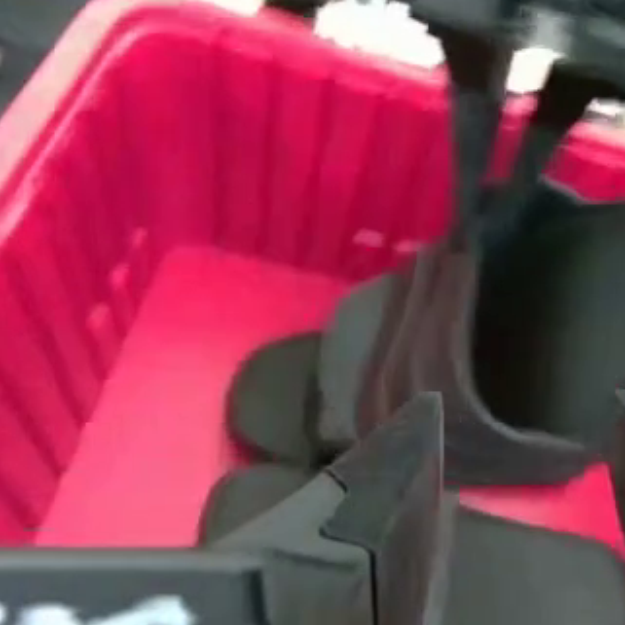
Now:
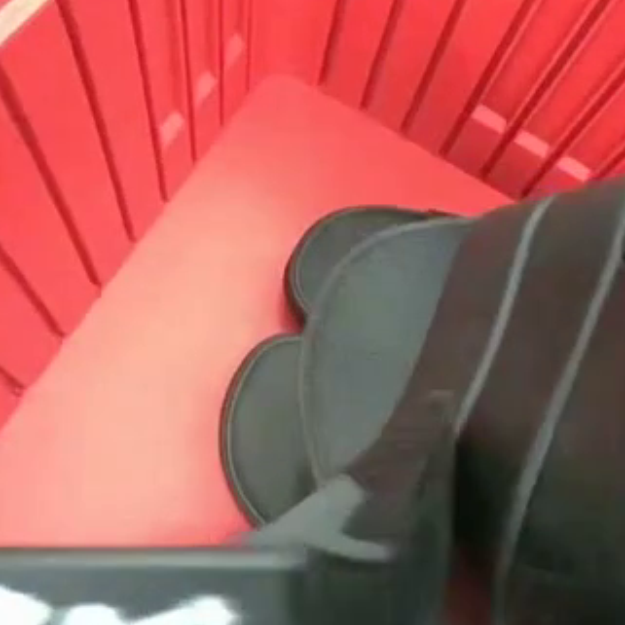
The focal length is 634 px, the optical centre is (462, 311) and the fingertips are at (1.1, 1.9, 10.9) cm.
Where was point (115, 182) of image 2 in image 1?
[61, 375]
